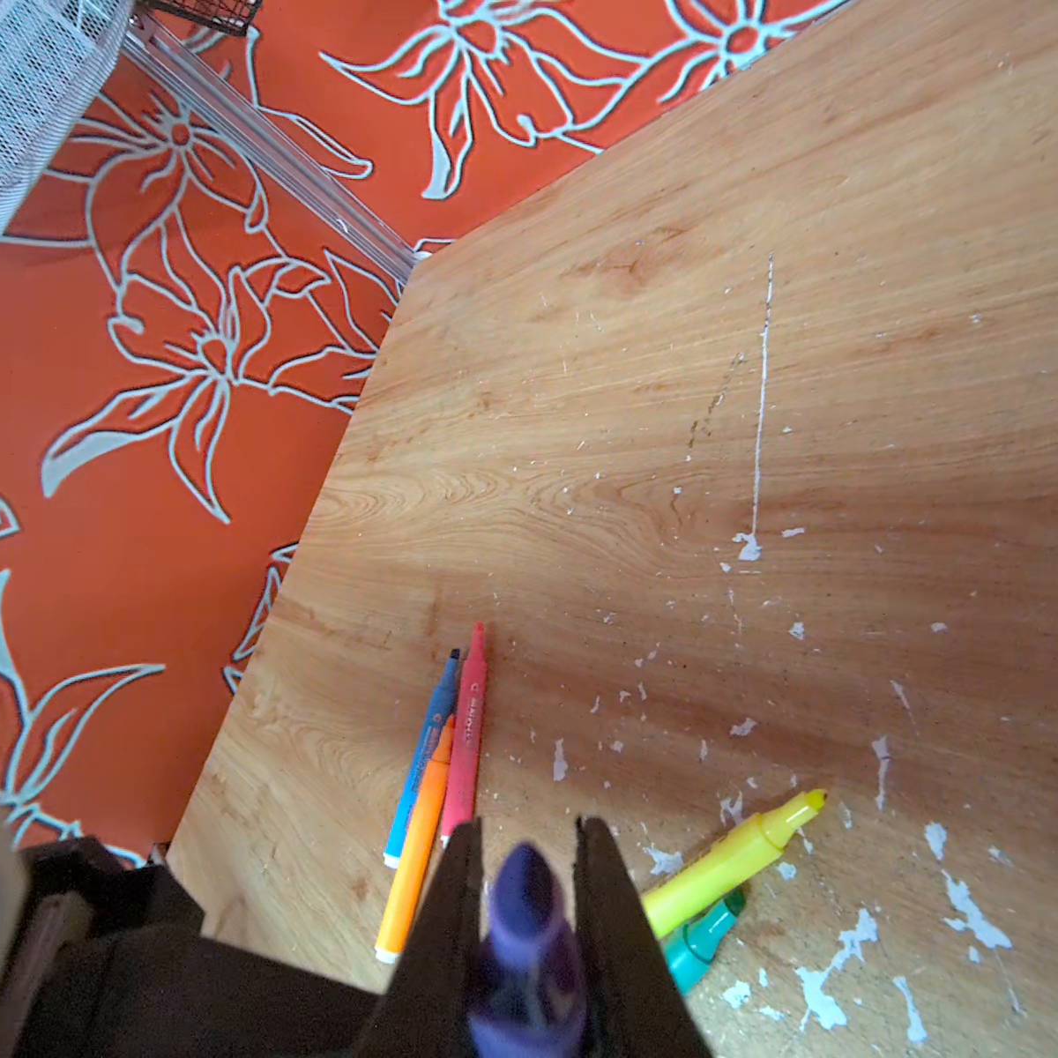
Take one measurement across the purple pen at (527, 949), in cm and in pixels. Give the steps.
Actual size ≈ 1.1 cm
Opposite edges: (481, 949), (577, 949)
Size in the image = 577 - 481 = 96 px
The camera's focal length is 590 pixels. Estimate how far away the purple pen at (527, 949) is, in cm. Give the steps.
Distance = focal length · actual size / size in the image = 590 · 1.1 / 96 = 6.8 cm
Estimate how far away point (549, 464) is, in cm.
41.8
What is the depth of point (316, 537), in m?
0.66
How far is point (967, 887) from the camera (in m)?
0.18
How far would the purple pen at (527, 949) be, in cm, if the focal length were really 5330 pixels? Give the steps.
Distance = focal length · actual size / size in the image = 5330 · 1.1 / 96 = 61.1 cm
